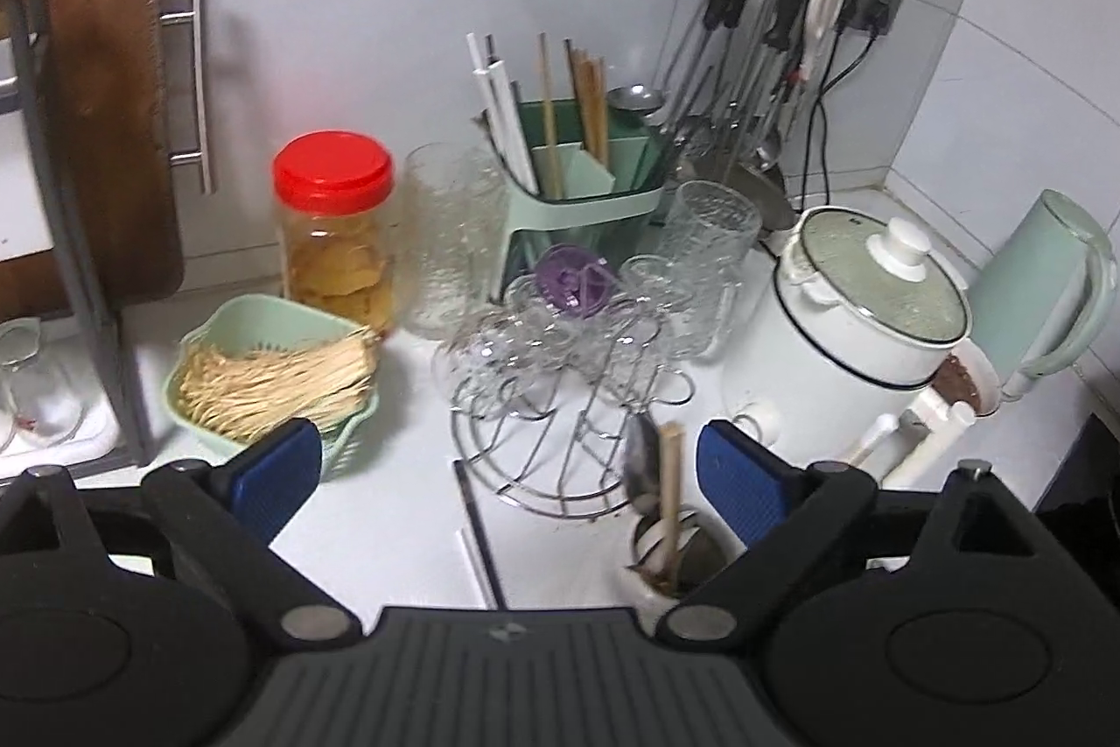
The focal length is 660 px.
Please give distance of the jar at (334, 178) from the dish rack at (91, 308). Answer in m. Return JSON.
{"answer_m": 0.193}
Test: the jar at (334, 178) width greater than 0.2 metres? Return JSON.
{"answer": false}
What is the length of the jar at (334, 178) at its widest or tallest, whichever is longer, in m? Return JSON.
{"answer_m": 0.141}
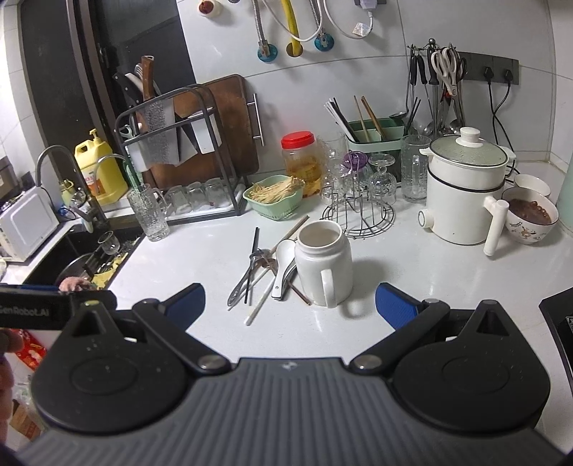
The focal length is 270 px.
Test: the mug at (323, 256) width greater than 0.1 metres? Return JSON.
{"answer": false}
What is the length of the mug at (323, 256) at its widest or tallest, whichever is longer, in m? Return JSON.
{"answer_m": 0.132}
